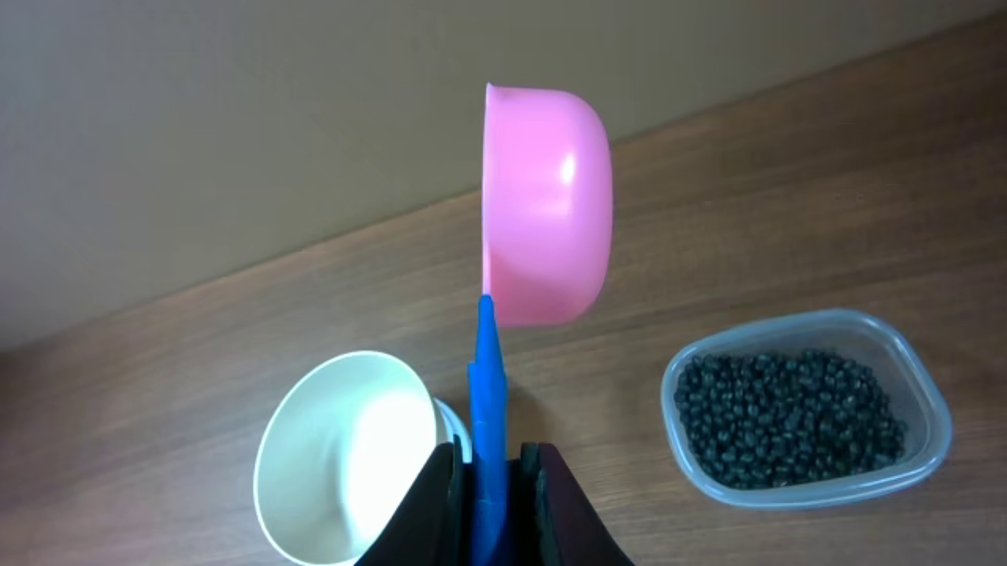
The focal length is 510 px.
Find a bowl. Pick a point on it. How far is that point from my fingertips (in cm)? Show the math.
Where the fingertips would meet: at (497, 469), depth ≈ 9.5 cm
Bowl: at (844, 330), depth ≈ 35.6 cm
Forward = object depth - fingertip depth = 35.6 - 9.5 = 26.1 cm
Right of the fingertips ≈ 24.4 cm
Down from the fingertips ≈ 0.0 cm
Distance = √(forward² + right² + down²) = √(26.1² + 24.4² + 0.0²) = 35.7 cm
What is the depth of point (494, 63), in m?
0.500
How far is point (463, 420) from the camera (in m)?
0.491
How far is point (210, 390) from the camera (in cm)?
63.0
